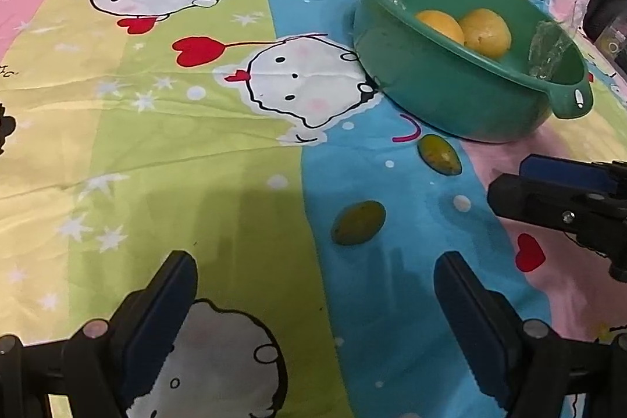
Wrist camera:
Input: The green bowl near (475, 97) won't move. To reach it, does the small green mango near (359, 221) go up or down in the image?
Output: up
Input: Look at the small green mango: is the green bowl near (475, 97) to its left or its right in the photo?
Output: right
